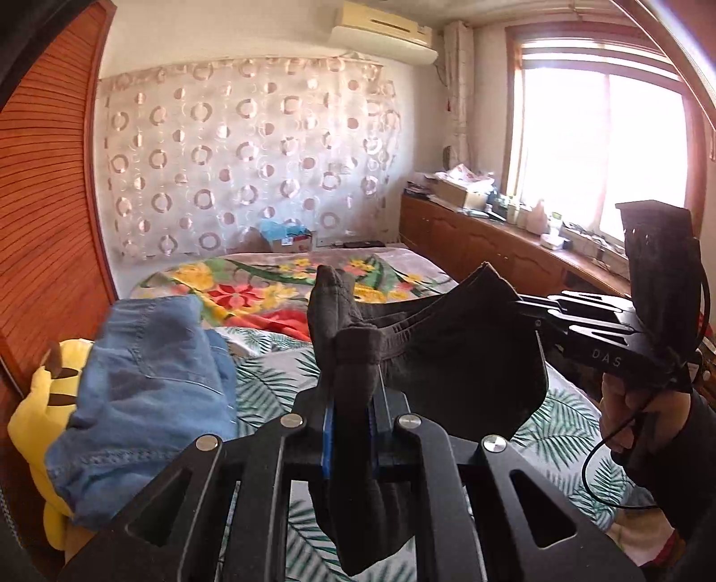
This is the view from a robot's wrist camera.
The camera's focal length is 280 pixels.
Question: Give the pixel coordinates of the dark pants. (Use "N/A" if it's out of view.)
Answer: x=457, y=354

Question: What is the Euclidean distance between pixel x=373, y=84 and pixel x=577, y=280?
Answer: ~1712 millimeters

Question: From this vantage point, how far off is pixel x=478, y=311?
Answer: 156 millimeters.

Question: Where in the image can you see a bed? (Use "N/A" if it's out of view.)
Answer: x=269, y=381

